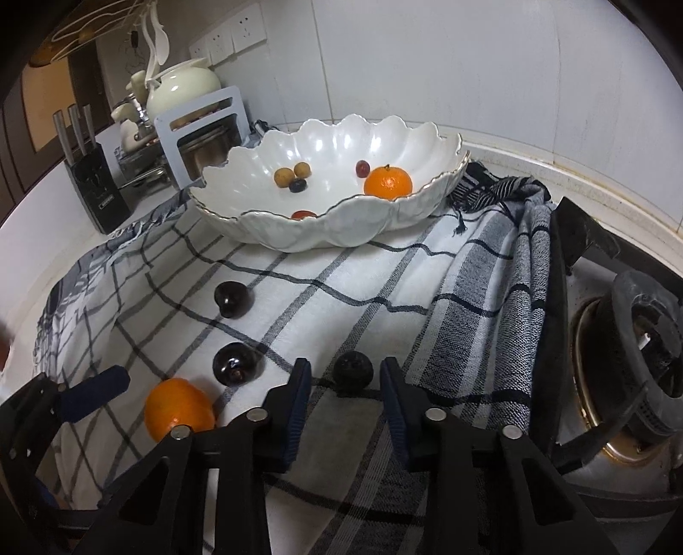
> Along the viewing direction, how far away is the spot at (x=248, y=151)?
about 29.7 centimeters
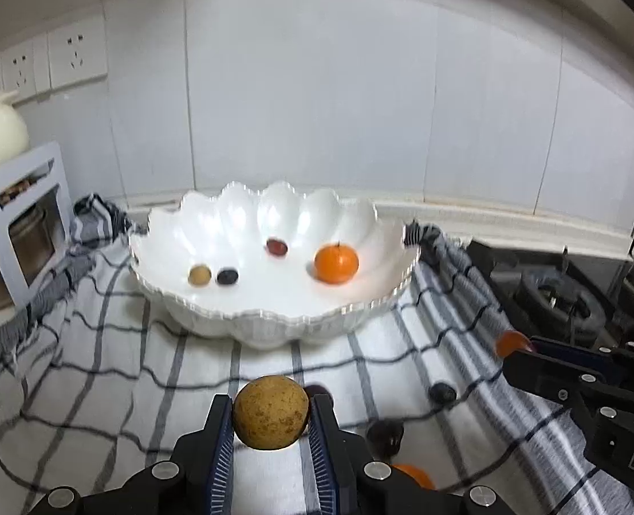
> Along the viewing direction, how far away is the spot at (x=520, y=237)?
about 57.3 centimeters
